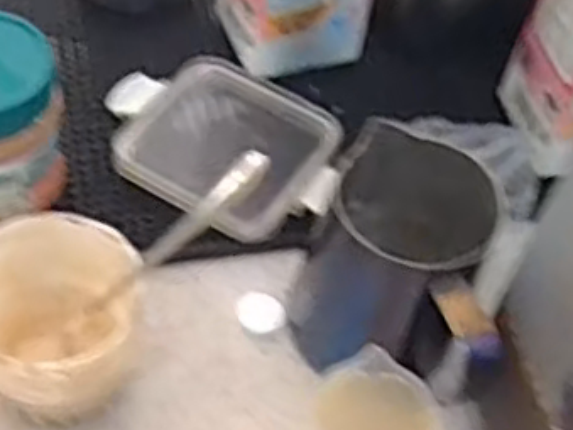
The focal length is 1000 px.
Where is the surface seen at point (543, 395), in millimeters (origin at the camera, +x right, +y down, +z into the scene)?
(108, 76, 432)

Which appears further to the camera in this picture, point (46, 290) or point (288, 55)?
point (288, 55)

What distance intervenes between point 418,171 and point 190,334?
142mm

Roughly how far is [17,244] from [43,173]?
0.057 m

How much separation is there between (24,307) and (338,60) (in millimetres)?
265

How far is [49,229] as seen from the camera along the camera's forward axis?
0.460m

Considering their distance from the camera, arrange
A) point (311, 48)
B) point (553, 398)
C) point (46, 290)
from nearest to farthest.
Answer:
point (553, 398) < point (46, 290) < point (311, 48)

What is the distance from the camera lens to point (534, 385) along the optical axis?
439 mm

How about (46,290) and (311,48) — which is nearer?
(46,290)

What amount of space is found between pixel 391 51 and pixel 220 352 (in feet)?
0.767

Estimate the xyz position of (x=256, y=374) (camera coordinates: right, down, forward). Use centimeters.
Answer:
(-1.6, 8.2, 51.2)

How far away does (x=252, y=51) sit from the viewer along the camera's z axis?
61.6 centimetres

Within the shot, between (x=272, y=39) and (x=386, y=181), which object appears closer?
(x=386, y=181)

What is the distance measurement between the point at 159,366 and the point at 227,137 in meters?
0.158

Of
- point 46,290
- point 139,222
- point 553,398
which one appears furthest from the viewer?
point 139,222

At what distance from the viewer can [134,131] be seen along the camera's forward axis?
22.41 inches

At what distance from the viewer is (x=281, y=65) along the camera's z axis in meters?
0.614

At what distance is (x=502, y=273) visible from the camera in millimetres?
454

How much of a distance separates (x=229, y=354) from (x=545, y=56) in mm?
242

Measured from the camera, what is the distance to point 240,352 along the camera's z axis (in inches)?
20.33

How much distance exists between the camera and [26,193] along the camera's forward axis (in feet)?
1.655

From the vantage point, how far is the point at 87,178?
22.28 inches

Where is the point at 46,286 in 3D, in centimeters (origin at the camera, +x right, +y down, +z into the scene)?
(-11.6, 3.5, 47.4)
